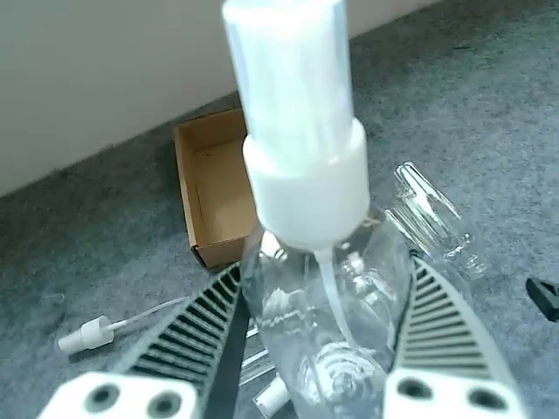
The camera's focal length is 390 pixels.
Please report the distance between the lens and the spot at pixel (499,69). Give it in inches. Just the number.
18.2

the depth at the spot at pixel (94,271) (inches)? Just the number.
15.2

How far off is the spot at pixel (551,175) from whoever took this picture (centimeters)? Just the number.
37.3

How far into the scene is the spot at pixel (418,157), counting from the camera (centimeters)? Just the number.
40.6

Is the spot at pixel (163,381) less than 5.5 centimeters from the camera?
No

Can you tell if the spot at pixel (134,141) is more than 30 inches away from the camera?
No

